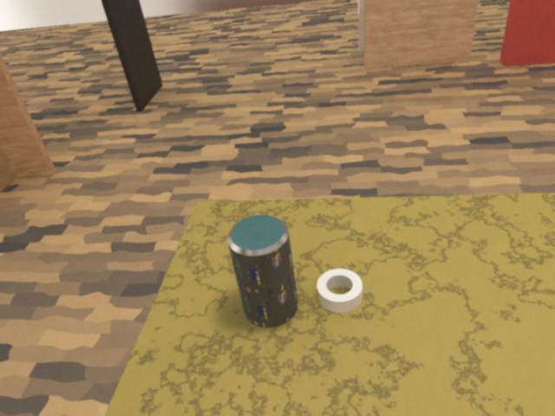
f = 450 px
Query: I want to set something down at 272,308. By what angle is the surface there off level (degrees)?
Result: 90 degrees
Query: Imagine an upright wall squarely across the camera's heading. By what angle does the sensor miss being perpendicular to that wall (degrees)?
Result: 54 degrees
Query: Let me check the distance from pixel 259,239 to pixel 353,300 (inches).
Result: 5.6 inches
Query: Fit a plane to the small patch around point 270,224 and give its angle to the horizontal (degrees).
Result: 0 degrees
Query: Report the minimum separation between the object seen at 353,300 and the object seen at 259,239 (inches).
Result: 1.0 inches
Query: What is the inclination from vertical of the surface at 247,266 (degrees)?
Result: 0 degrees
